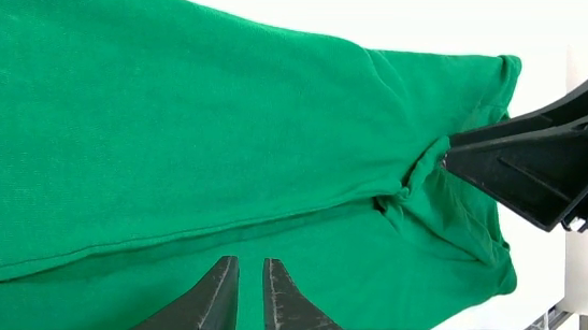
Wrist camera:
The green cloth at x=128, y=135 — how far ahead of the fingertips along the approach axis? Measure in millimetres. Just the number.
52
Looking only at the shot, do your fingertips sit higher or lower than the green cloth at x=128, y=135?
lower
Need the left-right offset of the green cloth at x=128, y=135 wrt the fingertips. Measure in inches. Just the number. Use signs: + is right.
-2.0
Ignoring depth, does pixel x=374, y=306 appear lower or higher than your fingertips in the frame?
lower
